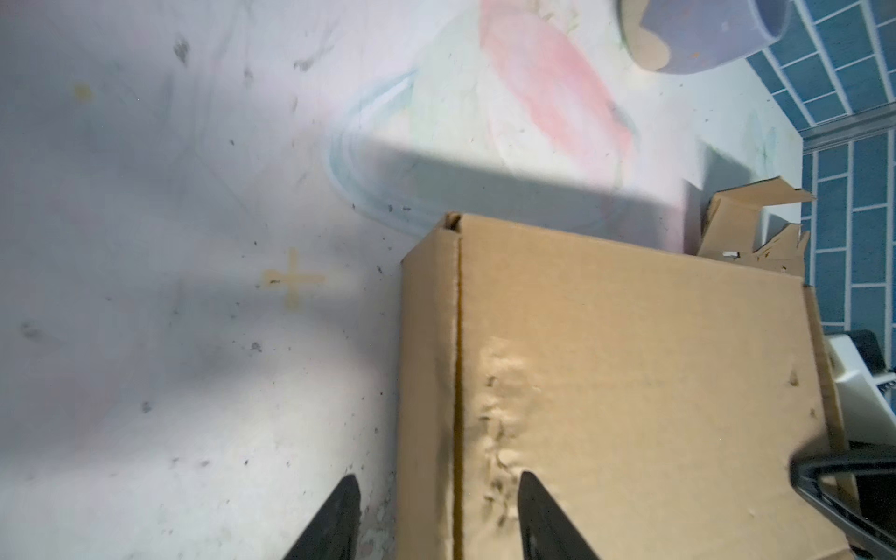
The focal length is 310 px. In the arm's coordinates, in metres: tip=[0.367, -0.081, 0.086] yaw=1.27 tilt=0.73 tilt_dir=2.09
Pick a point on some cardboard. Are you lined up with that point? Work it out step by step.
Cardboard: pixel (608, 366)
Spot straight below the gripper: (361, 426)
Error right in the picture: about 0.093 m
Error up in the picture: about 0.027 m
Picture right, in the arm's axes = (cos(yaw), sin(yaw)) = (cos(1.27), sin(1.27)) = (0.296, 0.955)
Picture up, in the arm's axes = (-sin(yaw), cos(yaw)) = (-0.955, 0.296)
Move = error right * picture right + error up * picture up = 0.093 * (0.296, 0.955) + 0.027 * (-0.955, 0.296) = (0.002, 0.097) m
New position = tip + move = (0.367, -0.081) + (0.002, 0.097) = (0.369, 0.016) m
Length of the move = sqrt(0.002^2 + 0.097^2) = 0.097 m
Lined up (within 0.02 m)? 0.097 >= 0.02, so no
